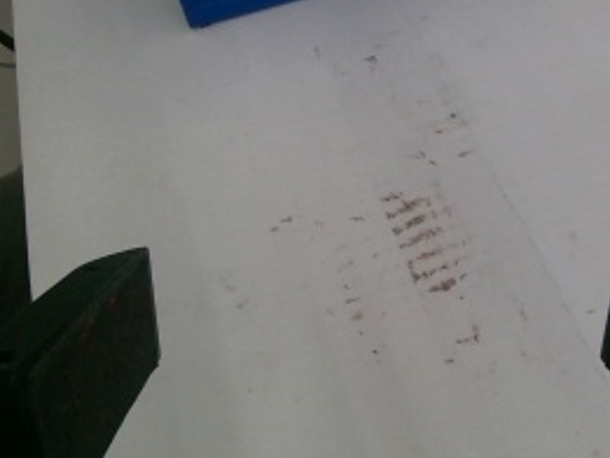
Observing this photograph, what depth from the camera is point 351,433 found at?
0.877 ft

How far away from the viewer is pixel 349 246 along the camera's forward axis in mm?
314

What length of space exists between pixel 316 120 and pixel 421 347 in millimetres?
171

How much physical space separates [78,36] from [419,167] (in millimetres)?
289

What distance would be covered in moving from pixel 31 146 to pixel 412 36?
28.9cm

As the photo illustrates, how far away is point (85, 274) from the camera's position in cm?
8.5

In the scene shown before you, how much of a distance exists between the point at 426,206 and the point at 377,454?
151mm

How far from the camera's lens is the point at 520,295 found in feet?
0.957

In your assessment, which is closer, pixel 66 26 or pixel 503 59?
pixel 503 59

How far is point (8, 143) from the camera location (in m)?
1.219

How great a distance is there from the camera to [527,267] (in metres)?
0.299

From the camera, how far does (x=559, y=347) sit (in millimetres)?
277

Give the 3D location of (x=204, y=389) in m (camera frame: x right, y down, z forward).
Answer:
(-0.056, 0.089, 0.284)

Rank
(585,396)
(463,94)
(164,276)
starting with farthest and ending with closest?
(463,94) > (164,276) > (585,396)

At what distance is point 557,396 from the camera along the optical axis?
266 millimetres

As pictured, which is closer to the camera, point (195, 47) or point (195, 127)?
point (195, 127)

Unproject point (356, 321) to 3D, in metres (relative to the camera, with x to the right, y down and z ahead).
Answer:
(0.030, 0.054, 0.293)

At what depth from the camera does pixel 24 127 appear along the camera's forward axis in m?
0.376

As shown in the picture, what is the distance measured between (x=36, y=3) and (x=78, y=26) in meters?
0.052

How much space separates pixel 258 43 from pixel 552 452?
33.6 cm

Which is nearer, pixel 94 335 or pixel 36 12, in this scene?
pixel 94 335

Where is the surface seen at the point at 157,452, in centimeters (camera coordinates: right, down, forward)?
(-7.8, 11.9, 27.2)

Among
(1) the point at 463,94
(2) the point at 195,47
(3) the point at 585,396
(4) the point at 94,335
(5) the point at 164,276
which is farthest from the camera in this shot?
(2) the point at 195,47
